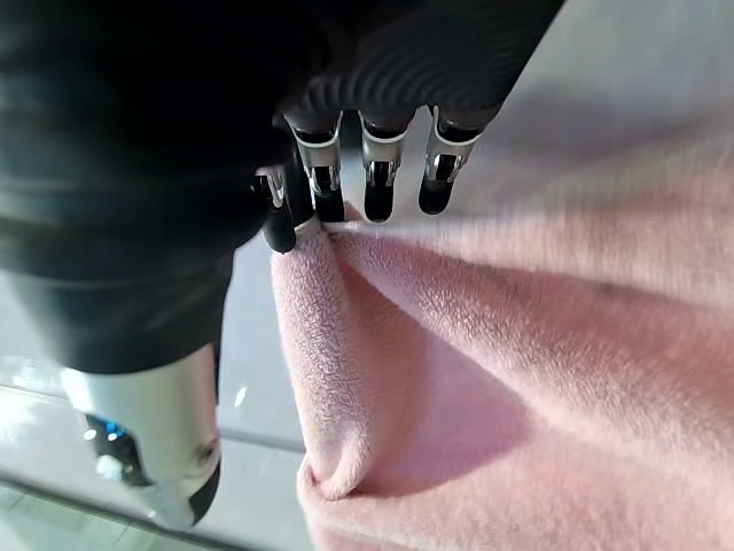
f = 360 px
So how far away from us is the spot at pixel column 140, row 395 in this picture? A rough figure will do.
7 cm
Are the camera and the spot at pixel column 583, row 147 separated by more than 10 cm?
Yes
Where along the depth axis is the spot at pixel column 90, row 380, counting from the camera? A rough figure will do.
7 cm
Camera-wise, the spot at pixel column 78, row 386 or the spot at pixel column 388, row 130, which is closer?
The spot at pixel column 78, row 386
